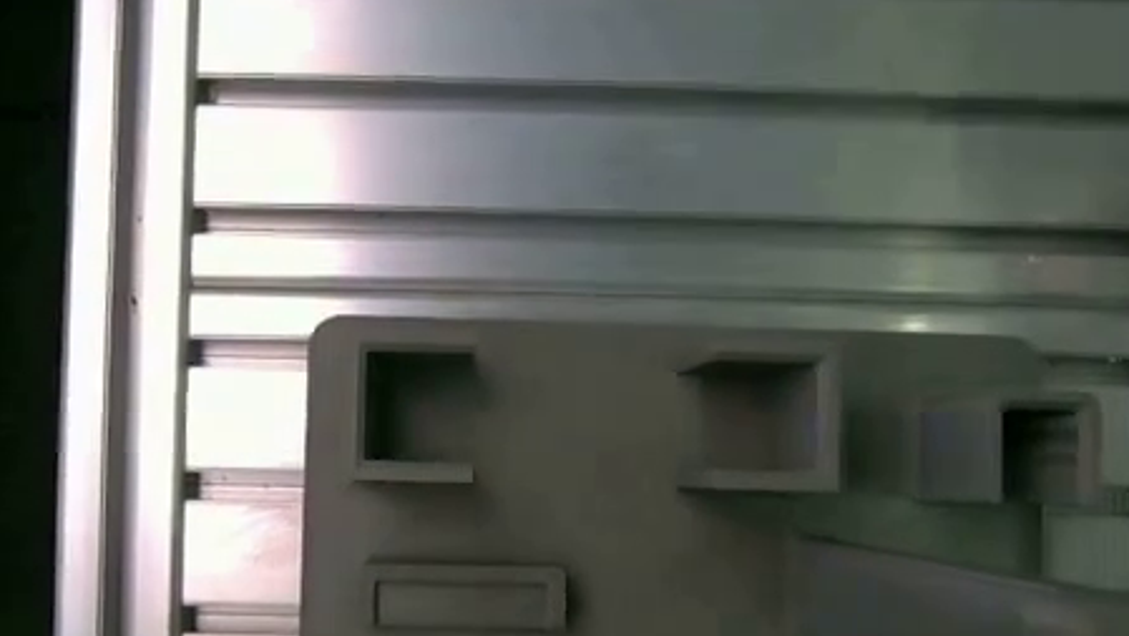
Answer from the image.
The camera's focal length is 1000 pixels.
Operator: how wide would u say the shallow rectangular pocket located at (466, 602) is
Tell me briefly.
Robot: 1.8 centimetres
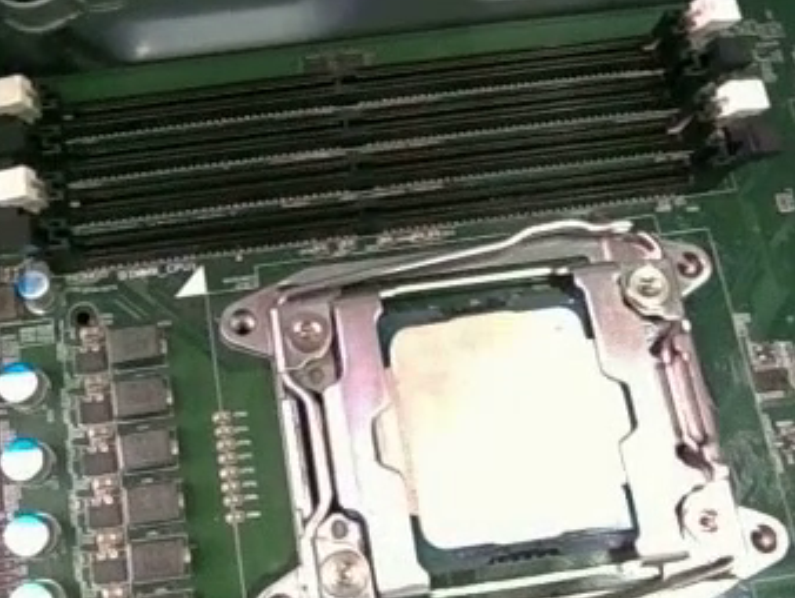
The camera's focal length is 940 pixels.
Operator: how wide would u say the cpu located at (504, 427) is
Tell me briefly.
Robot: 4.5 centimetres
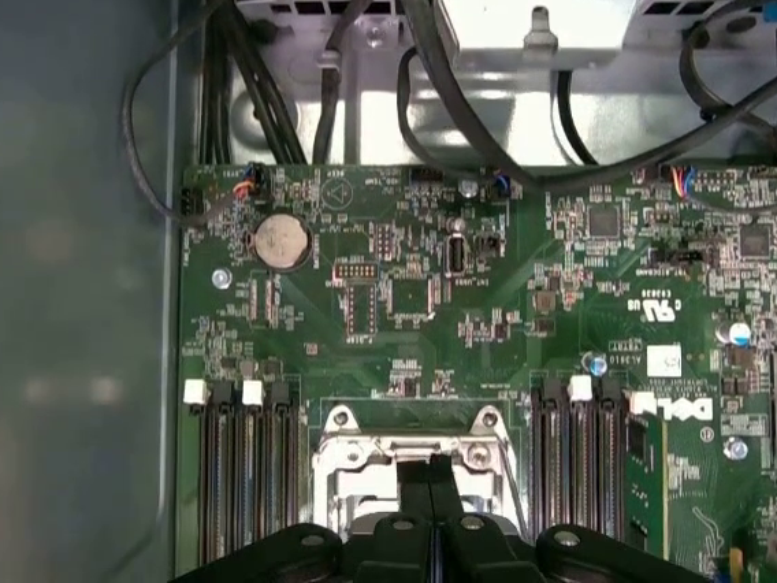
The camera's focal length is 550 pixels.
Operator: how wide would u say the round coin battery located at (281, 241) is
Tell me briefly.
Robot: 2.1 centimetres
